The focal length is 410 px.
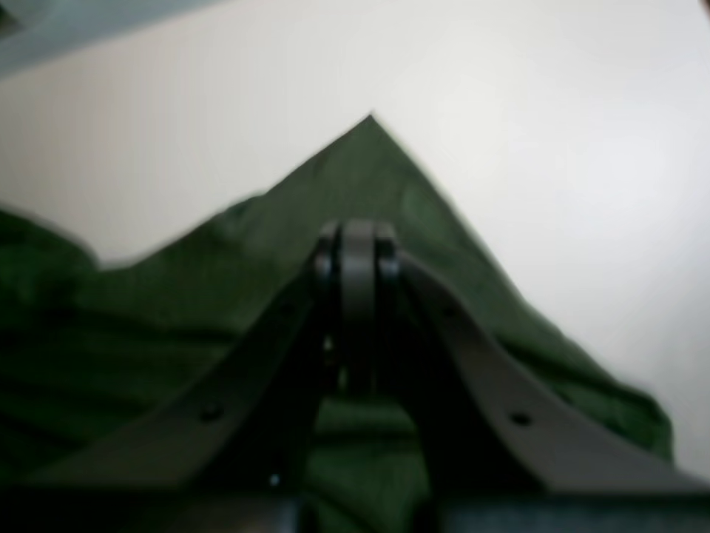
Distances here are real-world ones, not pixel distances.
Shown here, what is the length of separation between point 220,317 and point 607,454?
0.807 ft

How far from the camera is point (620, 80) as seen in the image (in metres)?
0.247

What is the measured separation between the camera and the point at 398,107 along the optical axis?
0.924 feet

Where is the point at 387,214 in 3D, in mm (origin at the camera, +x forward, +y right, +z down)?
(263, 22, -34)

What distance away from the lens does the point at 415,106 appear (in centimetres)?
27.9

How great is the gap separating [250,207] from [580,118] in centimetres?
22.5

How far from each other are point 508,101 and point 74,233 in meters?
0.347

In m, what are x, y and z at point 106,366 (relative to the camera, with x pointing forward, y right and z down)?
(0.285, -0.172, 0.069)

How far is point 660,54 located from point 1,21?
0.613m

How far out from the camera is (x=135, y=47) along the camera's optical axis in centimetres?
36.8

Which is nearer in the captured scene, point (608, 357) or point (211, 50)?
point (608, 357)

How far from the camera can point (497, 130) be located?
0.853 feet

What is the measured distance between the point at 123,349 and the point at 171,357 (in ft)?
0.141

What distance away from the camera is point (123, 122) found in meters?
0.353

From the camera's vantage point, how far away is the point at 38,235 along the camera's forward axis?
0.335 metres

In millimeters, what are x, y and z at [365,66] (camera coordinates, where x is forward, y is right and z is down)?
(296, 8, -146)

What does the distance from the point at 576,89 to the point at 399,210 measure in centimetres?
13.6

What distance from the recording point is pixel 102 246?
1.061 ft

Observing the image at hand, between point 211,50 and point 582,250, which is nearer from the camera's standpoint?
point 582,250

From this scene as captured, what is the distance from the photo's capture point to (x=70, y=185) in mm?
353

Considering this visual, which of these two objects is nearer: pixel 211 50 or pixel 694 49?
pixel 694 49
